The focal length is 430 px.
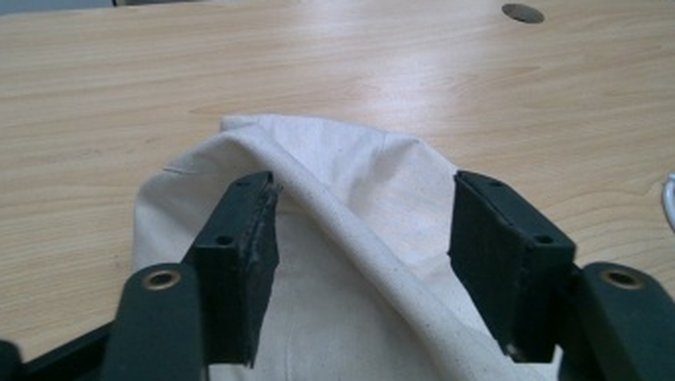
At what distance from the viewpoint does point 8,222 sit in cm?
23.0

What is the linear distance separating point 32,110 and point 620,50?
55.1 cm

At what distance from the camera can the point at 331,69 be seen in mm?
369

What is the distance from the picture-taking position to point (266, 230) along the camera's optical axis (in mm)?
87

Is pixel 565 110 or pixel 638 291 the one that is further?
pixel 565 110

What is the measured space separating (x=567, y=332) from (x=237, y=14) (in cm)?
42.1

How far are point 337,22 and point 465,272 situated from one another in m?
0.381

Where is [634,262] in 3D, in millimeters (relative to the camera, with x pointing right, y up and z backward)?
(181, -44, -268)

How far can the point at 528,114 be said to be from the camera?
1.175 feet

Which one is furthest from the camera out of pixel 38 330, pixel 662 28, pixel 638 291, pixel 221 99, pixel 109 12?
pixel 662 28

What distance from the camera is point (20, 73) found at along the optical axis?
317mm

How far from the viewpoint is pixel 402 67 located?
384 mm

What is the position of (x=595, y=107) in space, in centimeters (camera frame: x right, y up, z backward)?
(22.4, 7.3, -37.7)

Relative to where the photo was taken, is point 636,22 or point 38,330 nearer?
point 38,330

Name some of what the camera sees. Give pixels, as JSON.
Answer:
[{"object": "cap", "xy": [337, 240]}]

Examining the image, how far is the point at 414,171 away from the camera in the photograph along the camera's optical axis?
10.40 inches

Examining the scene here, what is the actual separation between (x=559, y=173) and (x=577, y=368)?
10.95 inches

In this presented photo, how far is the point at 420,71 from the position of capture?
384mm
